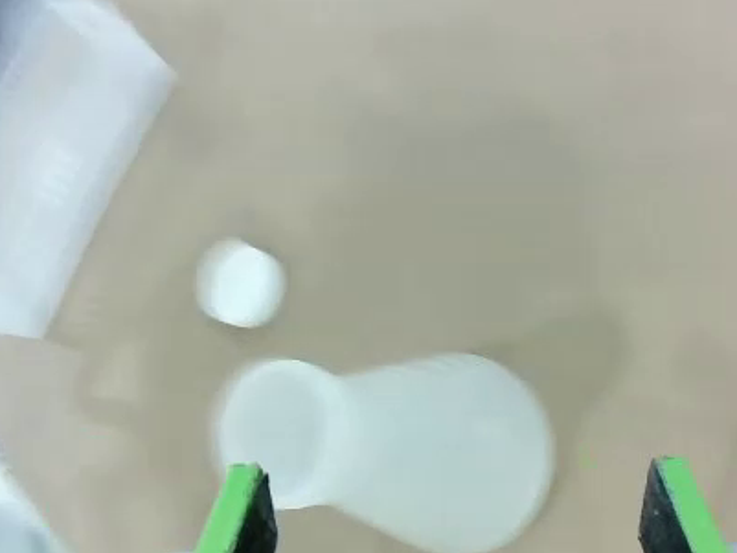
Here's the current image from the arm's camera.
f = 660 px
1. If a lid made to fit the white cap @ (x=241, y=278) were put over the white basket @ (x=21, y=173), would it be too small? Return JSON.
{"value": "yes"}
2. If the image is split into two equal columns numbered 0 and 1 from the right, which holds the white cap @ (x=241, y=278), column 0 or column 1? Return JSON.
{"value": "column 1"}
